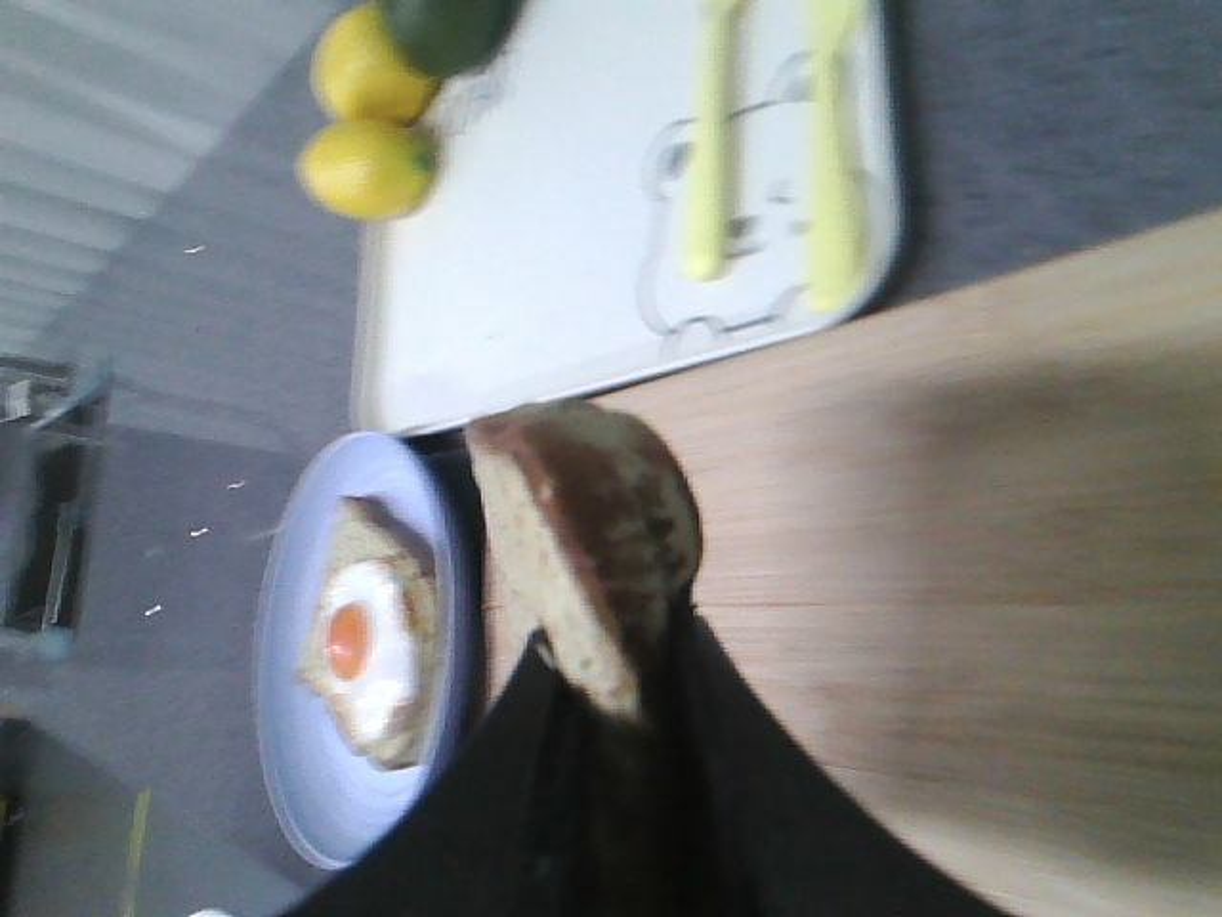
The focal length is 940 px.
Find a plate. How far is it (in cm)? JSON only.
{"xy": [337, 803], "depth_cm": 51.1}
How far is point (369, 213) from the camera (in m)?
0.56
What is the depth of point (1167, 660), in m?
0.21
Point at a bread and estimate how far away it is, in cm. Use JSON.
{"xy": [592, 514], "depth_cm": 9.8}
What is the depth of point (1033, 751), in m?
0.23
